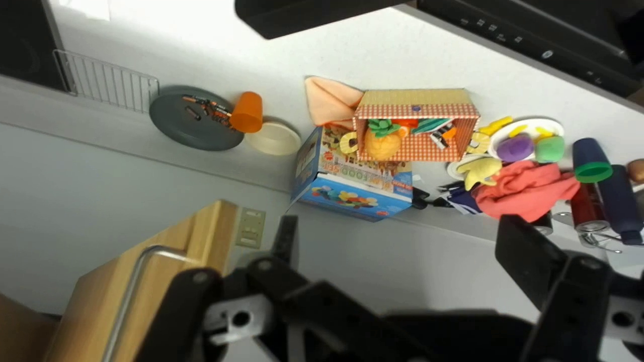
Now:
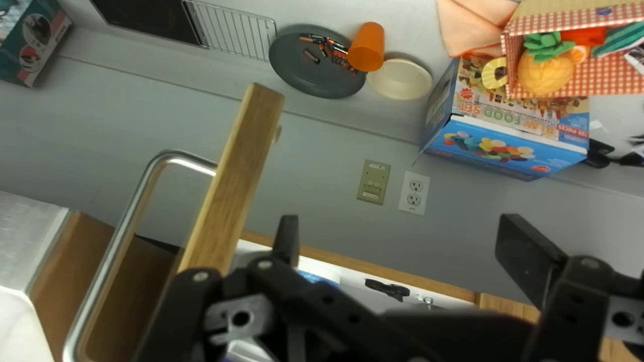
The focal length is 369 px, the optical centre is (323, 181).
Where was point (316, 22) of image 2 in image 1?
[200, 86]
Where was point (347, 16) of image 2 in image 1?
[230, 84]
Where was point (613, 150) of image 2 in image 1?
[428, 195]
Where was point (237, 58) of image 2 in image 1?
[110, 107]
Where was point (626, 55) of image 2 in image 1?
[431, 135]
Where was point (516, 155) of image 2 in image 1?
[365, 203]
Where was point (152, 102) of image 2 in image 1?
[0, 148]
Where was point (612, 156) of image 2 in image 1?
[428, 200]
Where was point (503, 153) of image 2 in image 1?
[356, 201]
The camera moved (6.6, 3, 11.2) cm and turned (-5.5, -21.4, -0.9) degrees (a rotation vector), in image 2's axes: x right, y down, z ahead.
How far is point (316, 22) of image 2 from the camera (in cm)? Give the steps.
In image 1: (200, 86)
Lens distortion: small
With the camera's turn undone = (200, 86) rotated by (5.5, 21.4, 0.9) degrees = (343, 52)
Shift in y = 52 − 22 = 30 px
Pixels from centre = 52 − 181 = -129 px
Depth = (focal length × move down − pixels from centre × move ahead) ÷ shift = (369 × 3 − (-129) × 11.2) ÷ 30 = (1107 − (-1444.8)) ÷ 30 = 2551.8 ÷ 30 = 85.1 cm
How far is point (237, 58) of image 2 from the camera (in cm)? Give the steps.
In image 1: (110, 107)
Lens distortion: small
With the camera's turn undone = (110, 107) rotated by (5.5, 21.4, 0.9) degrees = (266, 79)
Shift in x = 266 − 237 = 29 px
Pixels from centre = 266 − 323 = -57 px
Depth = (focal length × move right − pixels from centre × move ahead) ÷ shift = (369 × 6.6 − (-57) × 11.2) ÷ 29 = (2435.4 − (-638.4)) ÷ 29 = 3073.8 ÷ 29 = 106.0 cm
